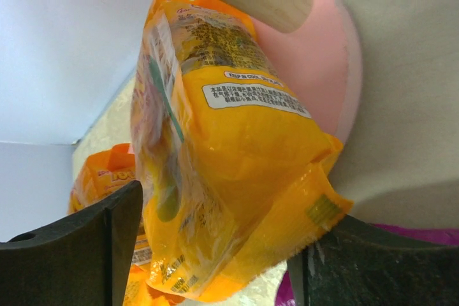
What lateral correction lines the TCP up with the orange bag at pixel (242, 146)? Give it in millimeters.
12 mm to the right

Tell me the distance from the viewpoint to the orange bag at pixel (242, 146). Give it in millimeters.
93 mm

